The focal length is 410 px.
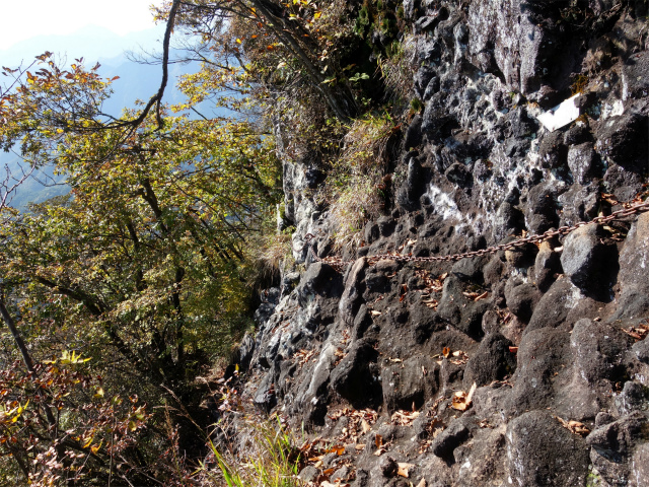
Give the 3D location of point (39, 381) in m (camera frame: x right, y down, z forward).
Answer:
(-2.66, 1.29, 3.86)

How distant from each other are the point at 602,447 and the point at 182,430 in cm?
798

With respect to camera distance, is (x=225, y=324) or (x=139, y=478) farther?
(x=225, y=324)

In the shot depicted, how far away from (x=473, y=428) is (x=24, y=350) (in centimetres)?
474

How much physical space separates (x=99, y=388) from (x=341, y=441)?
6.94 feet

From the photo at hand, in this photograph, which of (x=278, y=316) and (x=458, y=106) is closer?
(x=458, y=106)

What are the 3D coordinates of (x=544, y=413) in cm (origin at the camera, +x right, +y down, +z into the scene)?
(114, 88, 214)

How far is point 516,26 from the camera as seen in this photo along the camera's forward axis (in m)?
3.57

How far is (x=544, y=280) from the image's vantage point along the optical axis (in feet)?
9.71

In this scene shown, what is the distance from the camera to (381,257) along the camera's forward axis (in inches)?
186

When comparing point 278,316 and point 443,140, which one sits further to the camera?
point 278,316

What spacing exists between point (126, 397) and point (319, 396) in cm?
543

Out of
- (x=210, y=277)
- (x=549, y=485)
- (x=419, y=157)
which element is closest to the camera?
(x=549, y=485)

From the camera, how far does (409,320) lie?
13.4ft

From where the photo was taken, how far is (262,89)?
28.5 ft

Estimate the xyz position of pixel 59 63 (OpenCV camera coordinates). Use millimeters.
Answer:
(-4621, -3136, 7215)

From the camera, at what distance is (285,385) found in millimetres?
5613

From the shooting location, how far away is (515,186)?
361 cm

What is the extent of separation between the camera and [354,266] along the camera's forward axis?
523 cm

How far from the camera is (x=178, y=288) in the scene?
9617 mm

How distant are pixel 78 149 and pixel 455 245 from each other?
30.7 ft

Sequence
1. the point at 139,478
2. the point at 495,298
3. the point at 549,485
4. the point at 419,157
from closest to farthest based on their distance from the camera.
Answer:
the point at 549,485 → the point at 495,298 → the point at 419,157 → the point at 139,478

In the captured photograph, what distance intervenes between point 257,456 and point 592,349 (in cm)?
274
